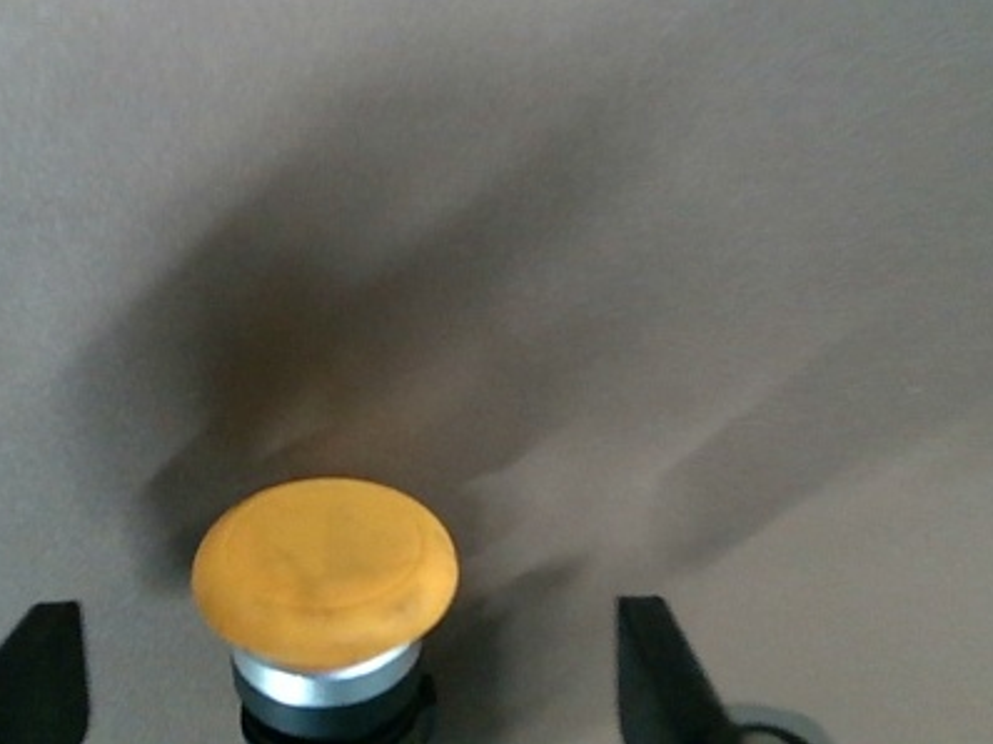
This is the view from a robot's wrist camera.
Q: Please report the distance between the lens and the orange-yellow cap seen at (328, 572).
A: 14.0 centimetres
Q: Operator question: how far should I jog the arm left/right and up/down to center on the orange-yellow cap seen at (328, 572)?
A: left by 0.2 centimetres, up by 1.9 centimetres
